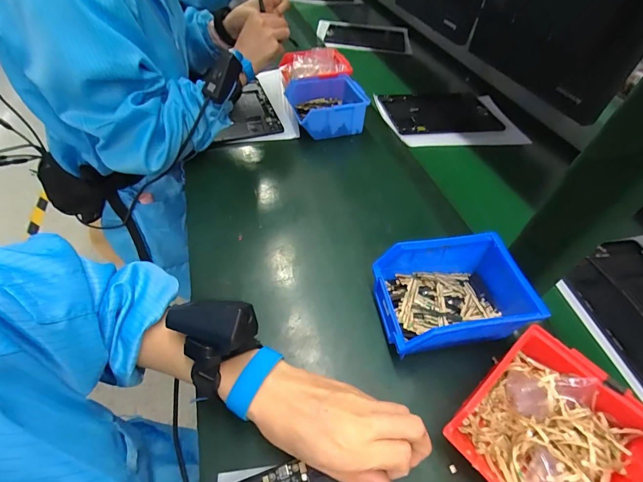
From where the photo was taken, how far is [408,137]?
2.080ft

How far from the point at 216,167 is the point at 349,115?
0.251 m

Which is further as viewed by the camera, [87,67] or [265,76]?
[265,76]

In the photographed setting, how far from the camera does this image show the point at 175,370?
286 mm

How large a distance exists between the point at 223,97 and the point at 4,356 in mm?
410

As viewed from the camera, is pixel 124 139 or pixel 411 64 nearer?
pixel 124 139

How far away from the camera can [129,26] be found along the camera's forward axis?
396 mm

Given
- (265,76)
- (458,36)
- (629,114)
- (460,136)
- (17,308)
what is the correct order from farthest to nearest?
(458,36) > (265,76) > (460,136) > (629,114) > (17,308)

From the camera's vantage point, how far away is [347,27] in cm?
98.9

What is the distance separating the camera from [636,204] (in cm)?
26.3

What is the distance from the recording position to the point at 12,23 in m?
0.355

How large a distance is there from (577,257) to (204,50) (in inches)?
27.95

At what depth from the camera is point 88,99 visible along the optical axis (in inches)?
16.13

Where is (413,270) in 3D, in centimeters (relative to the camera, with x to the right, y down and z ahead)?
(10.8, 3.4, 38.1)

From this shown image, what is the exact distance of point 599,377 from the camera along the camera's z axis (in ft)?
0.907

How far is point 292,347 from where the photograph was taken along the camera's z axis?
35.0 centimetres

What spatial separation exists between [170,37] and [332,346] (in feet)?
1.679

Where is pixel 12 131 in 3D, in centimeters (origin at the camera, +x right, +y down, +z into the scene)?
(-59.0, -20.9, 62.1)

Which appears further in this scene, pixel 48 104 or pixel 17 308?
pixel 48 104

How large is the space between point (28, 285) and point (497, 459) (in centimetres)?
39.7

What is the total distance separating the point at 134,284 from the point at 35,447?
0.155 meters

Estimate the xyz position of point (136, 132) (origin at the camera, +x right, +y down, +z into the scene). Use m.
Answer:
(-0.250, -0.146, 0.440)

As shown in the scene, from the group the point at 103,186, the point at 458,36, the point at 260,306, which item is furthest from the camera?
the point at 458,36
